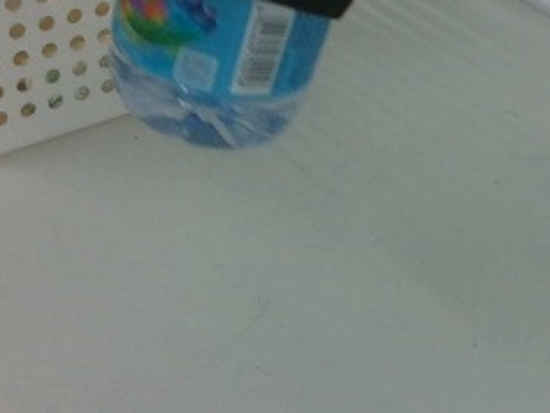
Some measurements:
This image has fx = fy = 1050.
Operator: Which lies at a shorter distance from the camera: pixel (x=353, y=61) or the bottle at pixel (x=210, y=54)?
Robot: the bottle at pixel (x=210, y=54)
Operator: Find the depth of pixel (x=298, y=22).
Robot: approx. 11.9 inches
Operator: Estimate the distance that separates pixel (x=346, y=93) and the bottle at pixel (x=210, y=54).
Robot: approx. 14.2 inches
